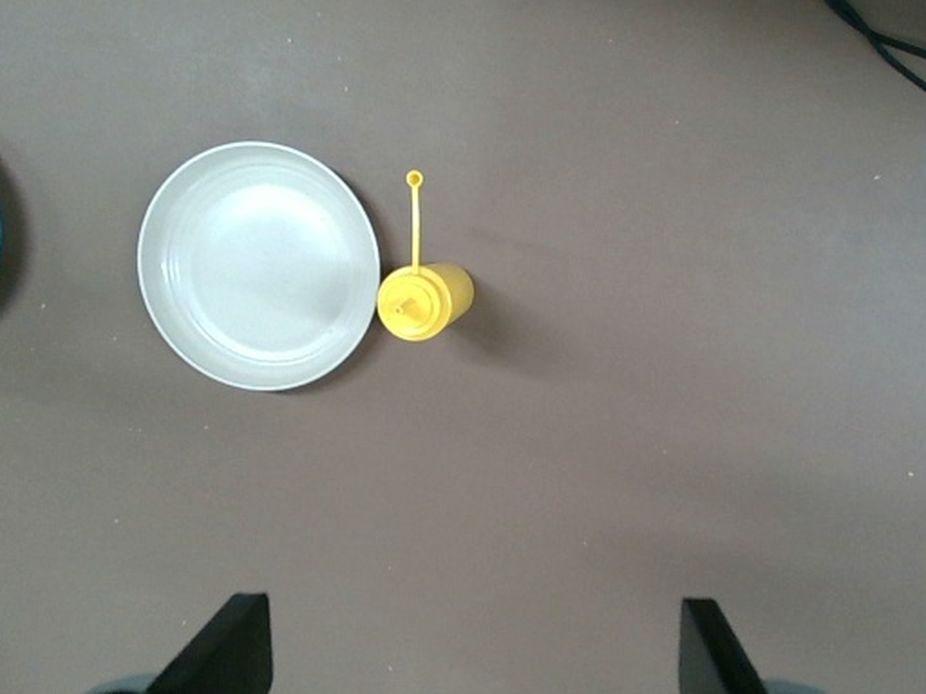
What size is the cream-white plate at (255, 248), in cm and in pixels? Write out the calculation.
Actual size ≈ 19.8 cm
Opposite edges: (258, 143), (258, 389)
Apparent size = 389 - 143 = 246 px
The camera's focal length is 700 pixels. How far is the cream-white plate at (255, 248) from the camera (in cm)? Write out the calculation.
Distance = focal length * actual size / apparent size = 700 * 19.8 / 246 = 56.3 cm
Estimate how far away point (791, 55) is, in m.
0.545
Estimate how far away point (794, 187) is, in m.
0.560
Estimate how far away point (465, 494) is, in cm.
60.5
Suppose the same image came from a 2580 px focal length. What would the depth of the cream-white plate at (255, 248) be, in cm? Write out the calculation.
Distance = focal length * actual size / apparent size = 2580 * 19.8 / 246 = 207.7 cm
